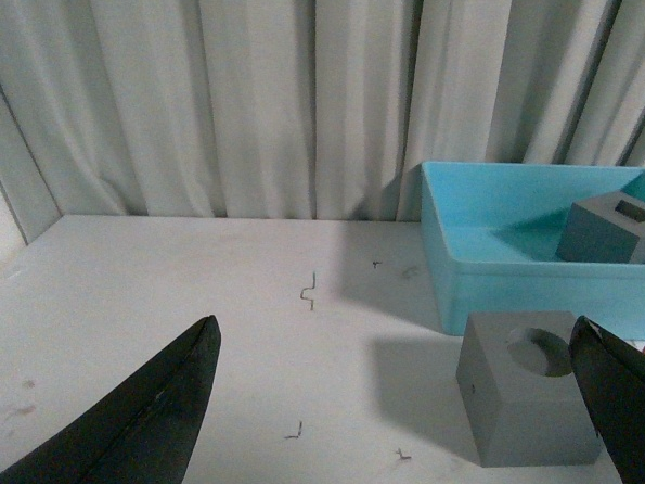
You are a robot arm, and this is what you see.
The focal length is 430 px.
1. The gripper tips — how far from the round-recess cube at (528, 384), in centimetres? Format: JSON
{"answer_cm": 25.1}
